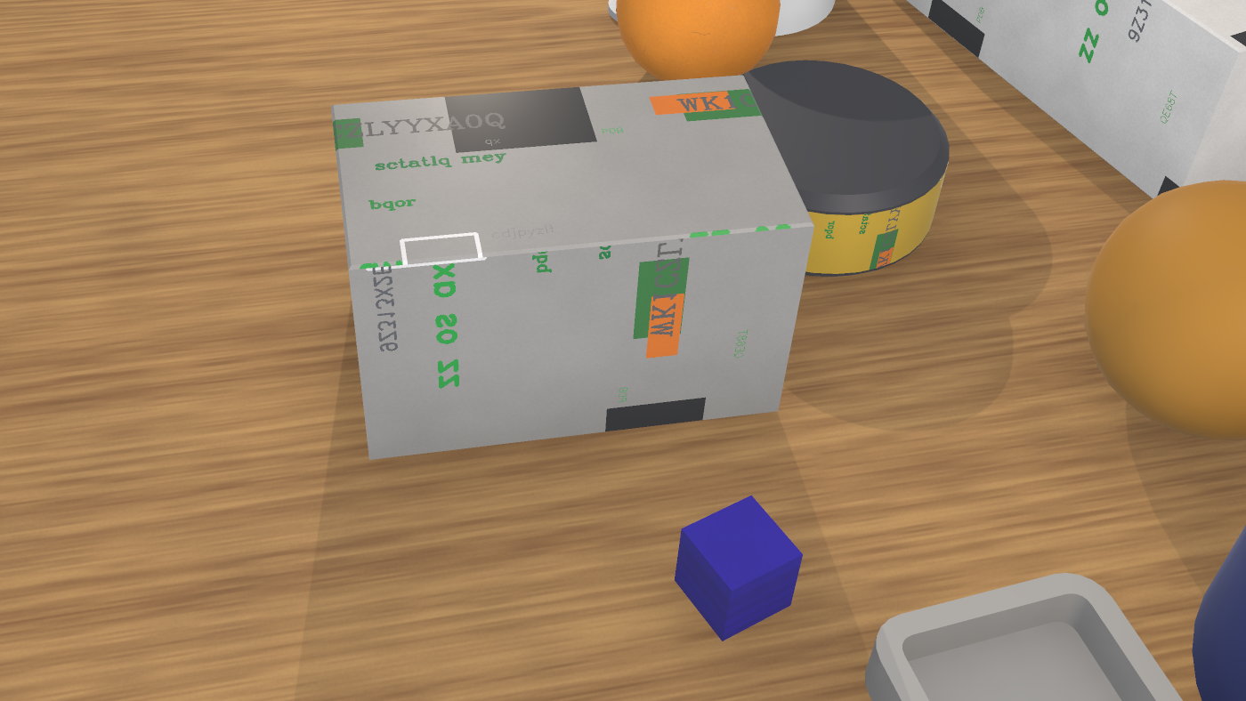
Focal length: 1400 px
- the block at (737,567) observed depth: 355 mm
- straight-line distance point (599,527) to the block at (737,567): 50 mm
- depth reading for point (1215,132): 483 mm
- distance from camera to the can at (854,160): 459 mm
